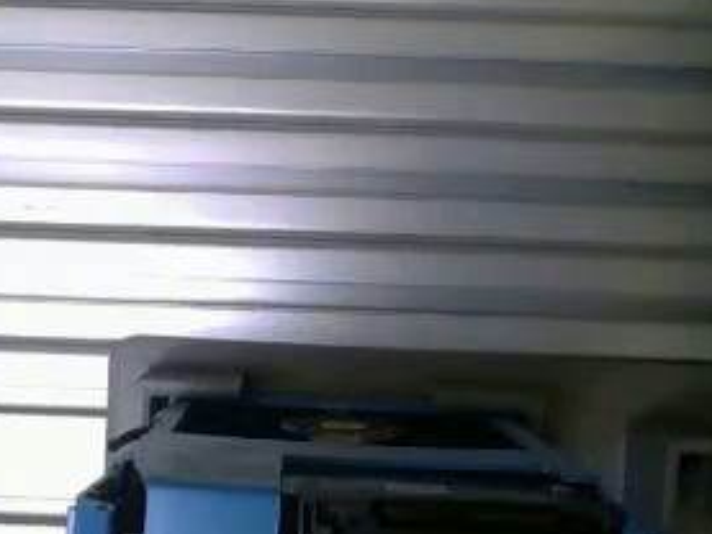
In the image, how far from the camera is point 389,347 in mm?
353

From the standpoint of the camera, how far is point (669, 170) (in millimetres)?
359

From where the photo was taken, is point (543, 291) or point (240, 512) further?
point (543, 291)

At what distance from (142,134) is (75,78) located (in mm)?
30

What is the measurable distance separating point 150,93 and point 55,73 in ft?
0.111

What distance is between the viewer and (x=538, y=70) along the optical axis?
357 mm

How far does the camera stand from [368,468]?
0.739 ft

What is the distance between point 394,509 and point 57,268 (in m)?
0.188

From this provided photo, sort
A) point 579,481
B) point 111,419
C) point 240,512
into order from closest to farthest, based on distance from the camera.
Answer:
point 240,512, point 579,481, point 111,419

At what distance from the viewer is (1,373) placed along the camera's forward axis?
344mm

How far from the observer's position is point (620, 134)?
1.175 feet

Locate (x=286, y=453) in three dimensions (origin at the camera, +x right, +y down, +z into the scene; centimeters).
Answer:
(-1.6, 4.2, 22.7)

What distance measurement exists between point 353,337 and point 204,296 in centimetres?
5.3

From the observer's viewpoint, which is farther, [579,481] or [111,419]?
[111,419]

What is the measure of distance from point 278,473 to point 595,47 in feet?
0.702

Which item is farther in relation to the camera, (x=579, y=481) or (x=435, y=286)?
(x=435, y=286)

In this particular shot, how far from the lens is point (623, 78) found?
14.11 inches

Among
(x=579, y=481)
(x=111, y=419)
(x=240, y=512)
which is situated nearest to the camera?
(x=240, y=512)

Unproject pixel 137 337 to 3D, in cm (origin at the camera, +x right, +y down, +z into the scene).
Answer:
(-7.6, 2.5, 34.6)

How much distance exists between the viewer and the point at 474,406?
13.61 inches

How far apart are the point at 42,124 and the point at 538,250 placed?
0.176 m

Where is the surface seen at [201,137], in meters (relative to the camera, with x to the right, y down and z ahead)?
(-0.053, -0.044, 0.350)

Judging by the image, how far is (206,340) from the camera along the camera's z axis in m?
0.348
